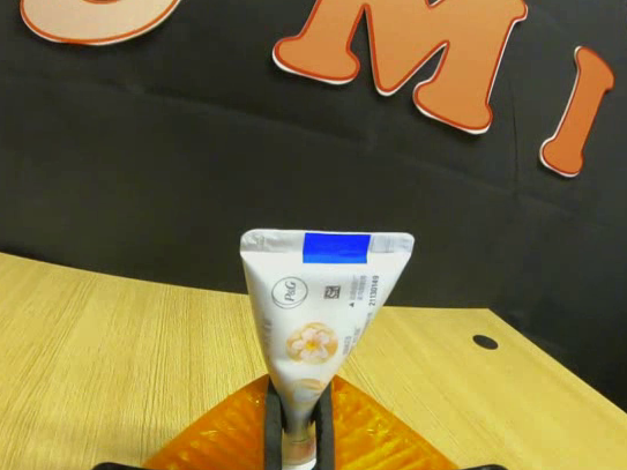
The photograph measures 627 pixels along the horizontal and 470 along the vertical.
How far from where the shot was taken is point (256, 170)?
0.546 m

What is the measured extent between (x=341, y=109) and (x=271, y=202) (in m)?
0.198

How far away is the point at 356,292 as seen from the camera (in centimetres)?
10.6

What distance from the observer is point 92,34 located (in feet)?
1.297

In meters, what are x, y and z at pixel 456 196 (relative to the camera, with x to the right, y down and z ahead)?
(0.267, -0.079, 0.648)

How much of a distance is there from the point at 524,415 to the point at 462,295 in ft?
1.213

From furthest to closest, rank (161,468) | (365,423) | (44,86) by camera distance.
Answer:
1. (44,86)
2. (365,423)
3. (161,468)

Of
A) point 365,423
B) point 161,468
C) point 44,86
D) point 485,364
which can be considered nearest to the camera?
point 161,468

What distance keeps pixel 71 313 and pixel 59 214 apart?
19.1cm

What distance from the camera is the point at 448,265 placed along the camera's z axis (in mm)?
712

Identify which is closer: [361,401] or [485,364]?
[361,401]

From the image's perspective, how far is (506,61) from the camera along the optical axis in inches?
21.70

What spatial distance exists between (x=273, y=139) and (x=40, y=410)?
505 mm

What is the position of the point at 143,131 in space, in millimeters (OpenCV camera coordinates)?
(-248, -172, 481)

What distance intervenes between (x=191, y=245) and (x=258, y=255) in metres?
0.503

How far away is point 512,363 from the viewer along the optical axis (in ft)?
1.928

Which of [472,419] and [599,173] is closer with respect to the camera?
[472,419]

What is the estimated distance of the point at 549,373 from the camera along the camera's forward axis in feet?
1.835

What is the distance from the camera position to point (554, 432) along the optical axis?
1.254ft

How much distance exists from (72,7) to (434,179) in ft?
2.264

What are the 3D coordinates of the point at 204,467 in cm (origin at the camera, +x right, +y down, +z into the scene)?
(-2.8, 7.2, 7.8)

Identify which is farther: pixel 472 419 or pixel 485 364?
pixel 485 364

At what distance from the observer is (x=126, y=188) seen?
510mm
